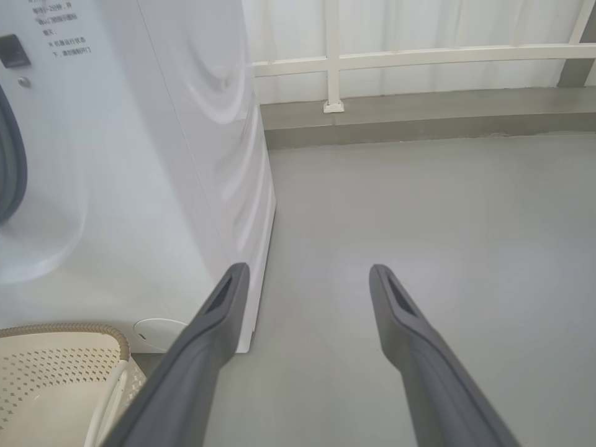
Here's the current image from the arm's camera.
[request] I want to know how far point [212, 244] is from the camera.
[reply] 14.1 inches
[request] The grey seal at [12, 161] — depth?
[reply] 11.3 inches
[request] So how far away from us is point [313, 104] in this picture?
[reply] 44.7 inches
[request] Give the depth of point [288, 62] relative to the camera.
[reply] 38.6 inches
